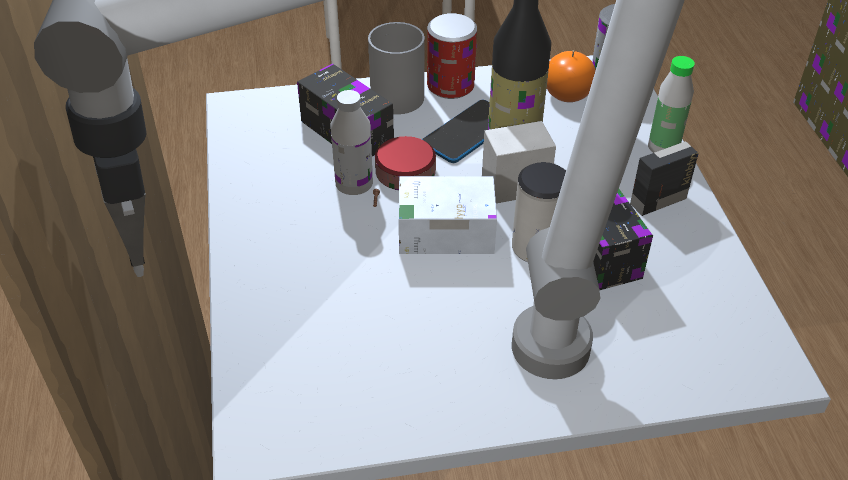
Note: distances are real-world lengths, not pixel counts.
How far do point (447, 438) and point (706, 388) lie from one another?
30.4 cm

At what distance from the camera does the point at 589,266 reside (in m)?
1.008

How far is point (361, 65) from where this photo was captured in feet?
9.821

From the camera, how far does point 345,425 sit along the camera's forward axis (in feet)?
3.470

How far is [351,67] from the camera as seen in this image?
9.796 ft

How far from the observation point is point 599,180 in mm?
910

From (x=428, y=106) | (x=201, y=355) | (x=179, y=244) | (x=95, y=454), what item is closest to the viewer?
(x=95, y=454)

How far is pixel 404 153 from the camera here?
133.2 centimetres

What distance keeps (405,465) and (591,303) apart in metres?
0.264

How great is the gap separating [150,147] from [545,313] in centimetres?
71.9

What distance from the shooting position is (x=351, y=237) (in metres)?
1.265

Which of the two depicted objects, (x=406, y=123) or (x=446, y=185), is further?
(x=406, y=123)

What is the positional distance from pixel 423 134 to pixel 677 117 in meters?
0.363

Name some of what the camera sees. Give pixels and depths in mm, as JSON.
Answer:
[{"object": "box", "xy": [514, 155], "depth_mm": 1257}, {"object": "bottle", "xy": [672, 105], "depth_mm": 1320}]

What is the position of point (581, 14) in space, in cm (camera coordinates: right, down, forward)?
(52.6, -75.3, 320.4)

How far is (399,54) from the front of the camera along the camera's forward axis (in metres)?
1.375

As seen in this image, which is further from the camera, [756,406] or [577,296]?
[756,406]

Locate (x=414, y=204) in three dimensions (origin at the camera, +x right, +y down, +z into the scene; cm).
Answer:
(-1.2, -4.5, 121.7)
